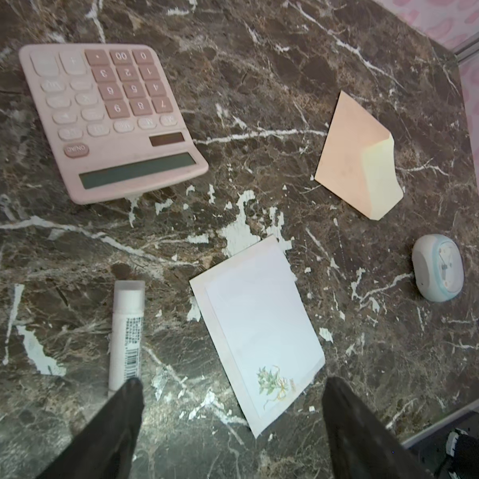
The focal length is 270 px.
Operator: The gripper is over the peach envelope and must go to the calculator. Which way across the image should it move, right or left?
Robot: left
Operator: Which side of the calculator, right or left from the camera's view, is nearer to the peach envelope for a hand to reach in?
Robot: right
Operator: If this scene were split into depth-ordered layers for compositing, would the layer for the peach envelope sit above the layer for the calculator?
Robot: no
